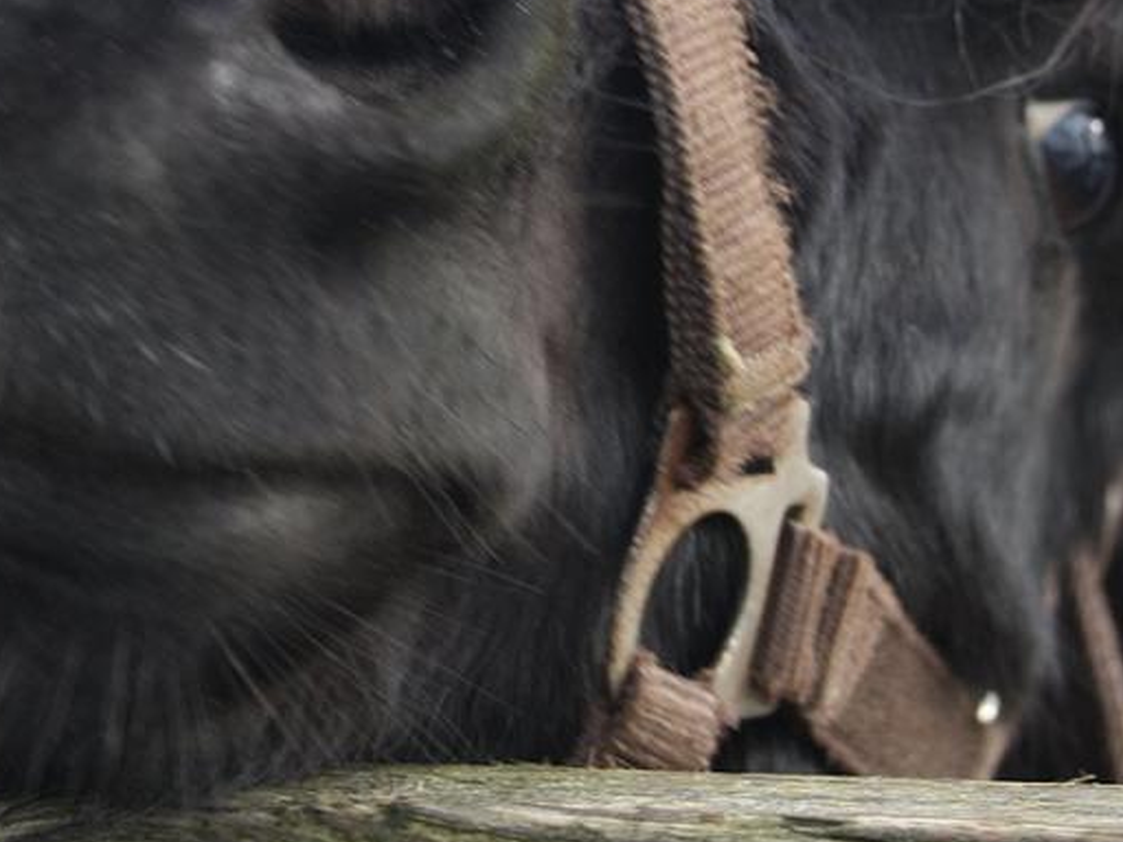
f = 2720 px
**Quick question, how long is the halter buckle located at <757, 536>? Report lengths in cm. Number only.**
6.5

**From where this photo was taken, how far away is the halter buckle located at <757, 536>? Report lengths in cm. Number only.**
51.5

